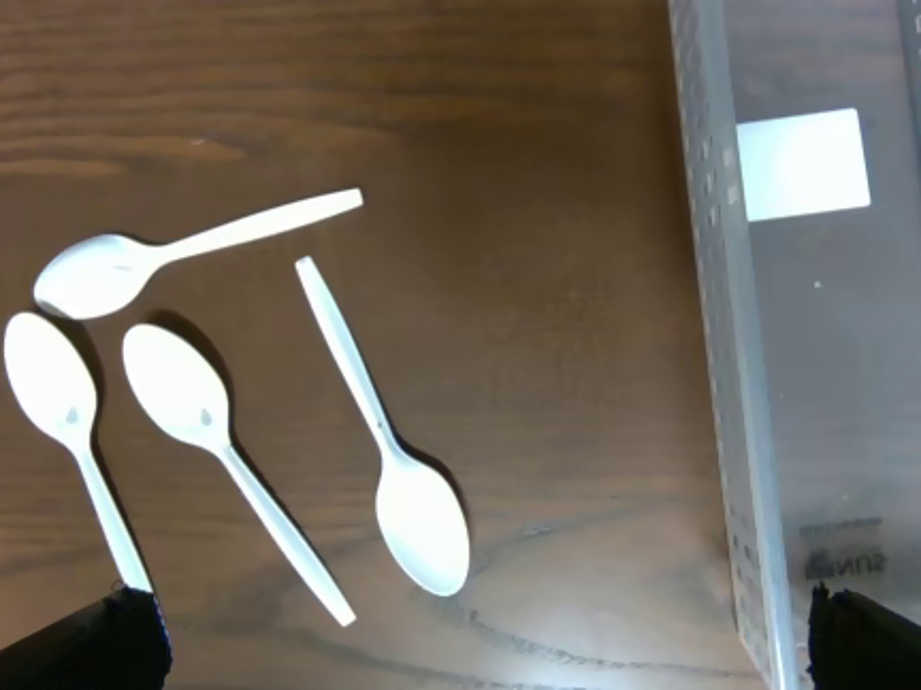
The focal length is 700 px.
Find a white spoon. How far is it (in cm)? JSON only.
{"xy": [50, 373], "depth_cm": 32.7}
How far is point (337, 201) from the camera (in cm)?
32.6
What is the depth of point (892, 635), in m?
0.076
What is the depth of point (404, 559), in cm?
31.1
